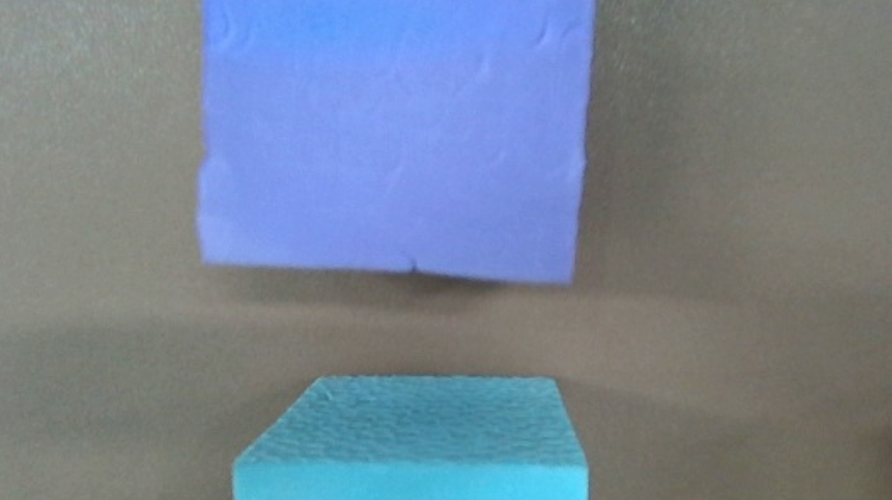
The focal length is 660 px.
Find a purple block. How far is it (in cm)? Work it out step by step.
Position in the image: (397, 82)
Edge pixels: (203, 87), (589, 89)
Apparent span = √((589 - 203)² + (89 - 87)²) = 386 px
True span ≈ 5.8 cm
Depth = focal length × true span / apparent span = 660 × 5.8 / 386 = 9.9 cm
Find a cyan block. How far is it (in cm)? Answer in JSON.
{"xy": [409, 480], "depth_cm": 10.3}
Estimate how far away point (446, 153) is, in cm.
10.0
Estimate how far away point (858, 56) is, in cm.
14.9
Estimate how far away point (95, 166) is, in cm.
16.0
